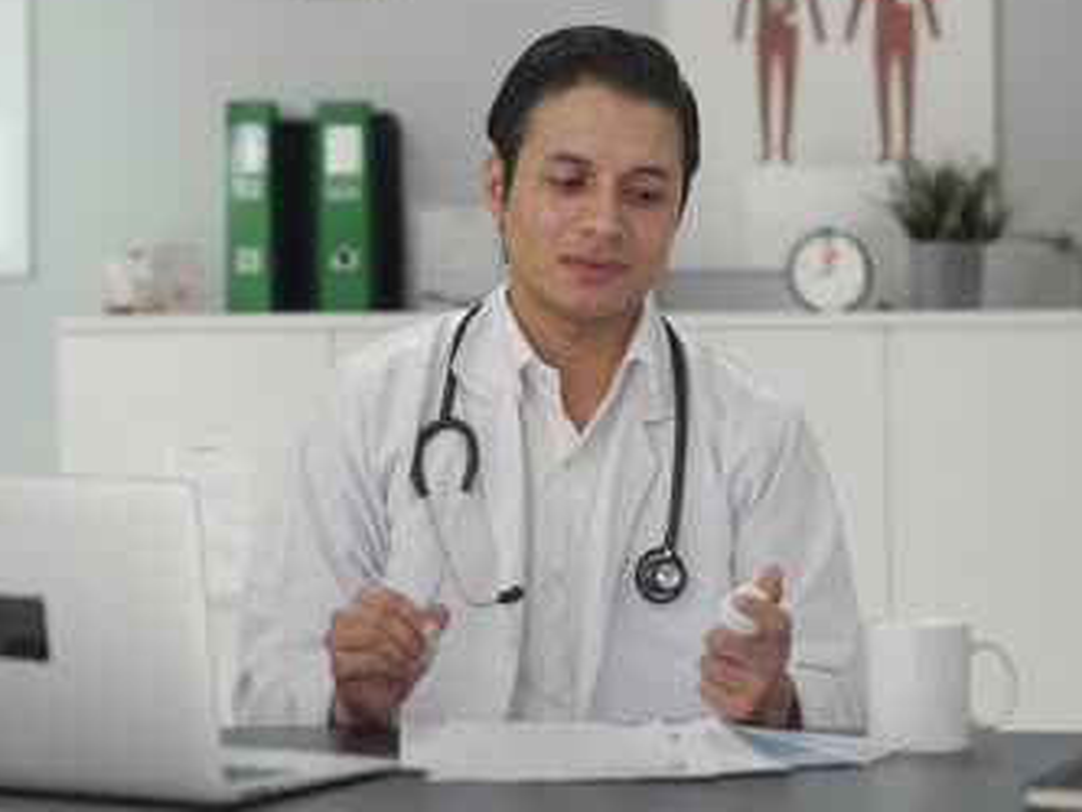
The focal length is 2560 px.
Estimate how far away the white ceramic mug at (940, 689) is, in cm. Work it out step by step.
Edges: (866, 685), (1018, 685)
Real size ≈ 12.7 cm
Size in pixels = 1018 - 866 = 152 px
Distance from the camera = focal length × real size / size in pixels = 2560 × 12.7 / 152 = 213.9 cm
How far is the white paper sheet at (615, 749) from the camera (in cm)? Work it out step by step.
Edges: (400, 754), (889, 745)
Real size ≈ 39.0 cm
Size in pixels = √((889 - 400)² + (754 - 745)²) = 489 px
Distance from the camera = focal length × real size / size in pixels = 2560 × 39.0 / 489 = 204.2 cm
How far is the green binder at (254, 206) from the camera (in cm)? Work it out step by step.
Edges: (250, 99), (250, 312)
Real size ≈ 38.3 cm
Size in pixels = 312 - 99 = 213 px
Distance from the camera = focal length × real size / size in pixels = 2560 × 38.3 / 213 = 460.3 cm
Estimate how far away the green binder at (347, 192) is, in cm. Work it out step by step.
Edges: (344, 100), (343, 310)
Real size ≈ 37.6 cm
Size in pixels = √((344 - 343)² + (310 - 100)²) = 210 px
Distance from the camera = focal length × real size / size in pixels = 2560 × 37.6 / 210 = 458.4 cm
